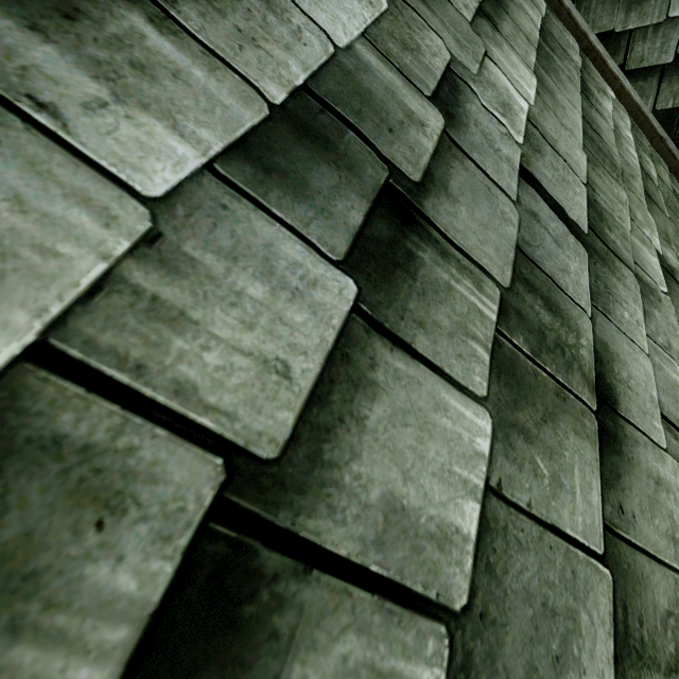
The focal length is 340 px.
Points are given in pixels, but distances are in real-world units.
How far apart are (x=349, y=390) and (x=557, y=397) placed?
3.97 ft

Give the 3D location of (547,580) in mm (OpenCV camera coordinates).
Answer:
(764, 885, 1244)

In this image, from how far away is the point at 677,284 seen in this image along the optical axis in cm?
363

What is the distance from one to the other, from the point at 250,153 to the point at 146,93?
326 mm

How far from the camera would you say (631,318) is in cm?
256

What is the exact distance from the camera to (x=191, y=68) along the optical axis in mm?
1141

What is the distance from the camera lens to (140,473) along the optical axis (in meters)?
0.72

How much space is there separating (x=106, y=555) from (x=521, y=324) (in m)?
1.81

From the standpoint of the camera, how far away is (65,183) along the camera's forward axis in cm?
82

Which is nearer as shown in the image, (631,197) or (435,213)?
(435,213)

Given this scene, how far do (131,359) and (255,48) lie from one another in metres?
1.32

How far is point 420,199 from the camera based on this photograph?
160 cm

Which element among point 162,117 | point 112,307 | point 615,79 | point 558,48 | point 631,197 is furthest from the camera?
point 615,79

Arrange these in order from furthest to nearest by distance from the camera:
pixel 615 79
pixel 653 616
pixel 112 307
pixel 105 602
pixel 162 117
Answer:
pixel 615 79 → pixel 653 616 → pixel 162 117 → pixel 112 307 → pixel 105 602

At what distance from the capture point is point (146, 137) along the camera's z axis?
3.19ft

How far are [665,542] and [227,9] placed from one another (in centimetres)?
321

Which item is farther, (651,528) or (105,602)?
(651,528)

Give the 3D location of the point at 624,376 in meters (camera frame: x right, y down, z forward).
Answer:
(1.82, 0.23, 2.17)

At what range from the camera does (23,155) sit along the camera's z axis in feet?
2.61

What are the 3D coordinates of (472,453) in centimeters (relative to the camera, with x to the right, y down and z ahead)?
(49, 42, 125)

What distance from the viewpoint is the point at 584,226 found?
2678mm

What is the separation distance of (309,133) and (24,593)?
1.53 m

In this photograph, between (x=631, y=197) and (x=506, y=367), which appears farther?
(x=631, y=197)
